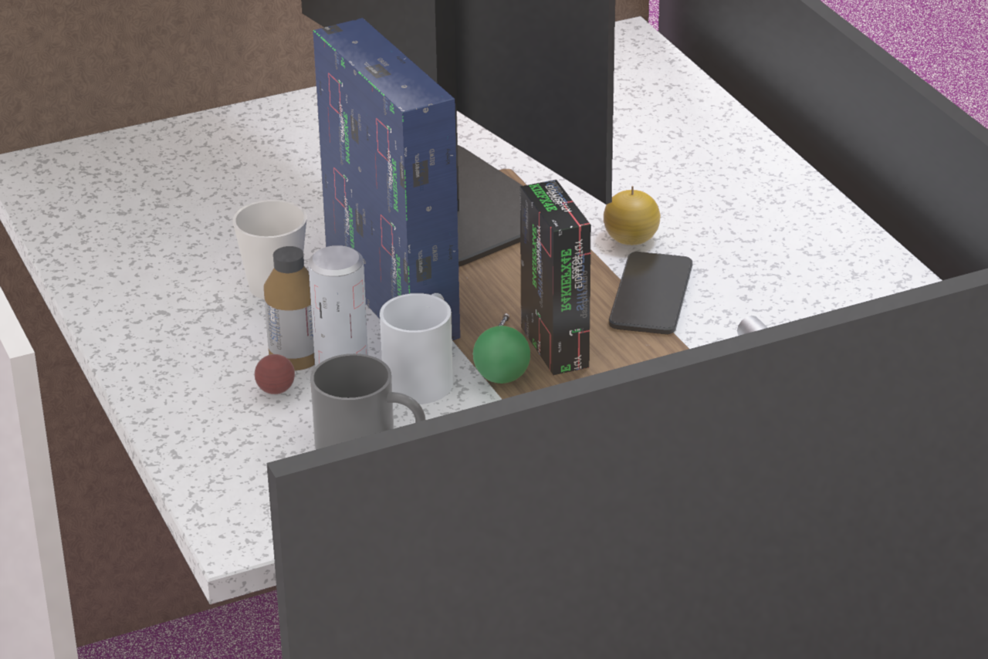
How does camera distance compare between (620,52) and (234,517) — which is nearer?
(234,517)

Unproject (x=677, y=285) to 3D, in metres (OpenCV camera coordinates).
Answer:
(0.191, -0.046, 2.504)

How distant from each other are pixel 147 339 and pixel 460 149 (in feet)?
1.59

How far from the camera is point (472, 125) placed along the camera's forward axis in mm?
2816

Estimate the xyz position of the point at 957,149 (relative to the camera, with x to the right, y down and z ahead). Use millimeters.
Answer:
(483, -188, 2501)

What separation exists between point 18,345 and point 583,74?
2.250ft

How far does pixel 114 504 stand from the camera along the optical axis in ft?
10.16

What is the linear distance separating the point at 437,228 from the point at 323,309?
13.8 centimetres

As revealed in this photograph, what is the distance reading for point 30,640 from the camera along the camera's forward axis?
2206 mm

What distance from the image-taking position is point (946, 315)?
1969mm

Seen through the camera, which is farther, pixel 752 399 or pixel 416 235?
pixel 416 235

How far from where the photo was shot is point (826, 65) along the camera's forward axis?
271.4 centimetres

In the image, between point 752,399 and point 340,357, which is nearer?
point 752,399

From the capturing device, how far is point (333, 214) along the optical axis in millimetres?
2507

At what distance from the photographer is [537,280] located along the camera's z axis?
93.24 inches

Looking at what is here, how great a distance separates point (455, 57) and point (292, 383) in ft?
1.35

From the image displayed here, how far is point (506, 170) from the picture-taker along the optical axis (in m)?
2.72
